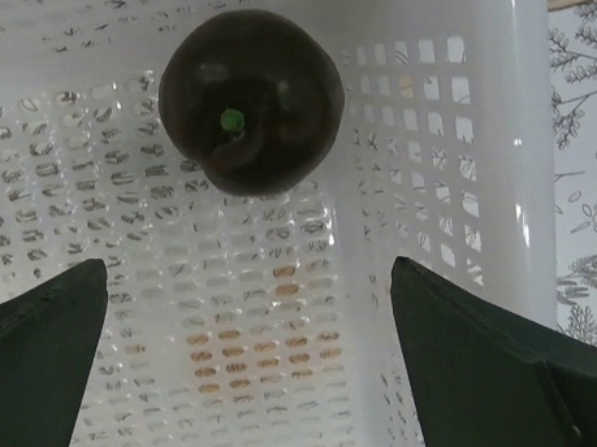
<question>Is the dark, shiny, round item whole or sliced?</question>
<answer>Whole</answer>
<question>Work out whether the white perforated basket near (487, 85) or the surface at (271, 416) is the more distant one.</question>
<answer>The surface at (271, 416).</answer>
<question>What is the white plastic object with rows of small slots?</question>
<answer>A perforated basket</answer>
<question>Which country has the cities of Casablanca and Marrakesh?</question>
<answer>Morocco</answer>
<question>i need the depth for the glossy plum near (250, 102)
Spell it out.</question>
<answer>Six inches.</answer>
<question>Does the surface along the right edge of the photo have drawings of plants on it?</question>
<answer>Yes, leafy plant drawings</answer>
